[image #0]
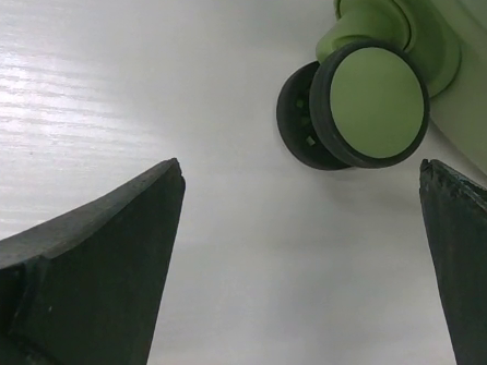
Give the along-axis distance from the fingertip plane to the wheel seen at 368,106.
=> Roughly 4.4 centimetres ahead of the tips.
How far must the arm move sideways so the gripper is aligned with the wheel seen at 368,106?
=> Estimate: 2.8 centimetres to the right.
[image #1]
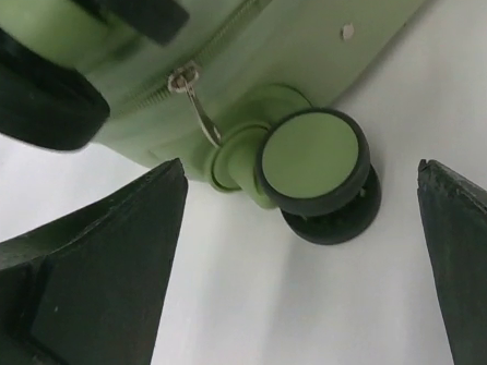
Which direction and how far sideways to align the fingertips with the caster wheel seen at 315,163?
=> 0.7 centimetres to the right to line up with the caster wheel seen at 315,163.
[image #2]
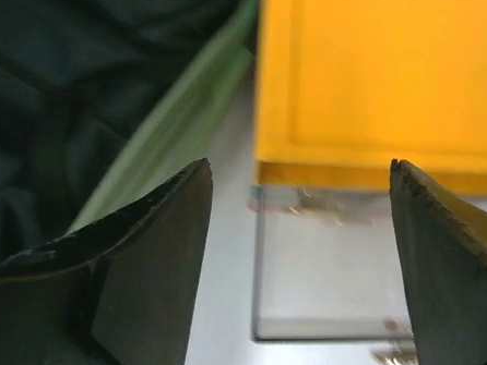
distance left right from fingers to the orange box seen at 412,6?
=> From here, 5.9 centimetres to the right.
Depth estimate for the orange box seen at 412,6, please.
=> Maybe 25.2 centimetres.
